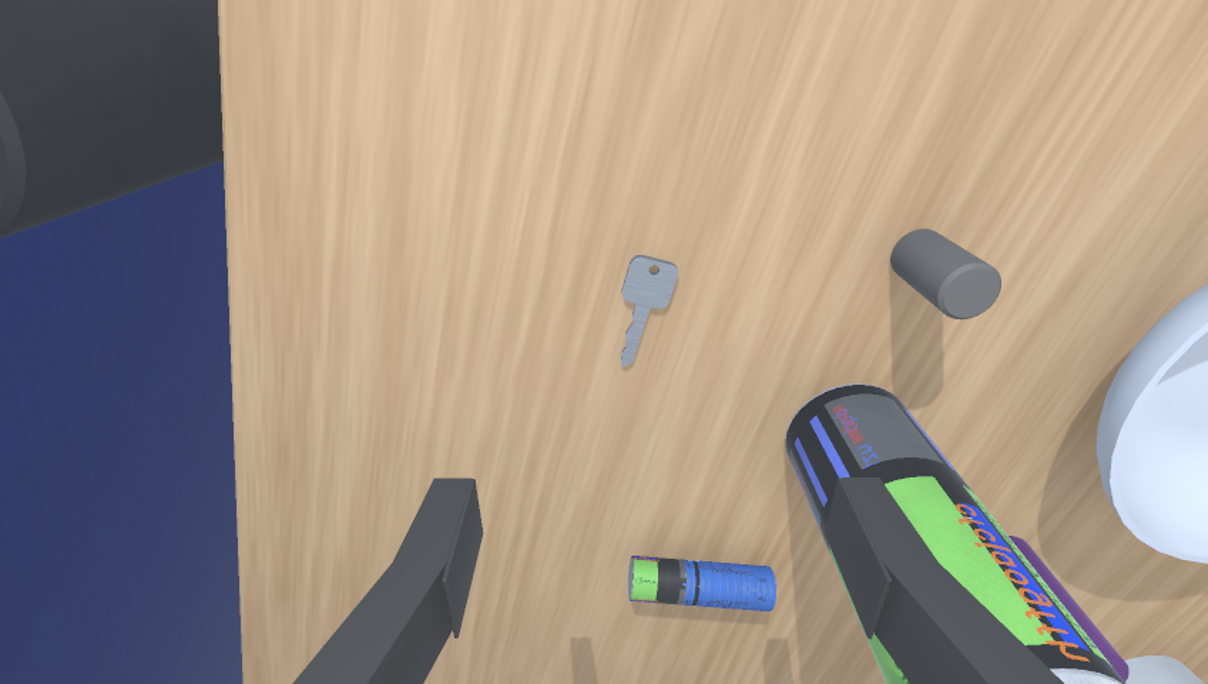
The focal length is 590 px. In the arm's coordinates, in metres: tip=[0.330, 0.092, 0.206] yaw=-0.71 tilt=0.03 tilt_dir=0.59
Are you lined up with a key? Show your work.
Key: pixel (646, 295)
Where the gripper would land: (633, 303)
Offset right in the picture: about 0.005 m
Offset up in the picture: about 0.005 m
Picture right, in the arm's axes = (cos(yaw), sin(yaw)) = (cos(-0.71), sin(-0.71)) = (0.758, -0.652)
Picture up, in the arm's axes = (-sin(yaw), cos(yaw)) = (0.652, 0.758)
Move = offset right * picture right + offset up * picture up = 0.005 * (0.758, -0.652) + 0.005 * (0.652, 0.758) = (0.007, 0.001) m
Goal = tip + move = (0.330, 0.092) + (0.007, 0.001) = (0.337, 0.093) m
Distance to move = sqrt(0.007^2 + 0.001^2) = 0.007 m
Lined up (within 0.02 m)? 0.007 < 0.02, so yes
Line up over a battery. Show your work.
Battery: pixel (701, 583)
Where the gripper would land: (633, 303)
Offset right in the picture: about 0.033 m
Offset up in the picture: about -0.139 m
Picture right, in the arm's axes = (cos(yaw), sin(yaw)) = (cos(-0.71), sin(-0.71)) = (0.758, -0.652)
Picture up, in the arm's axes = (-sin(yaw), cos(yaw)) = (0.652, 0.758)
Move = offset right * picture right + offset up * picture up = 0.033 * (0.758, -0.652) + (-0.139) * (0.652, 0.758) = (-0.066, -0.127) m
Goal = tip + move = (0.330, 0.092) + (-0.066, -0.127) = (0.264, -0.035) m
Distance to move = sqrt((-0.066)^2 + (-0.127)^2) = 0.143 m
Lined up to begin with (within 0.02 m)? 0.143 >= 0.02, so no
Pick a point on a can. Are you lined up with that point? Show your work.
Can: pixel (942, 516)
Where the gripper would land: (633, 303)
Offset right in the picture: about 0.091 m
Offset up in the picture: about -0.035 m
Picture right, in the arm's axes = (cos(yaw), sin(yaw)) = (cos(-0.71), sin(-0.71)) = (0.758, -0.652)
Picture up, in the arm's axes = (-sin(yaw), cos(yaw)) = (0.652, 0.758)
Move = offset right * picture right + offset up * picture up = 0.091 * (0.758, -0.652) + (-0.035) * (0.652, 0.758) = (0.046, -0.086) m
Goal = tip + move = (0.330, 0.092) + (0.046, -0.086) = (0.376, 0.006) m
Distance to move = sqrt(0.046^2 + (-0.086)^2) = 0.098 m
Lined up (within 0.02 m)? 0.098 >= 0.02, so no
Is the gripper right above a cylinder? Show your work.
Cylinder: pixel (946, 274)
Where the gripper would land: (633, 303)
Offset right in the picture: about 0.099 m
Offset up in the picture: about 0.026 m
Picture right, in the arm's axes = (cos(yaw), sin(yaw)) = (cos(-0.71), sin(-0.71)) = (0.758, -0.652)
Picture up, in the arm's axes = (-sin(yaw), cos(yaw)) = (0.652, 0.758)
Move = offset right * picture right + offset up * picture up = 0.099 * (0.758, -0.652) + 0.026 * (0.652, 0.758) = (0.092, -0.045) m
Goal = tip + move = (0.330, 0.092) + (0.092, -0.045) = (0.422, 0.047) m
Distance to move = sqrt(0.092^2 + (-0.045)^2) = 0.102 m
Lined up (within 0.02 m)? 0.102 >= 0.02, so no
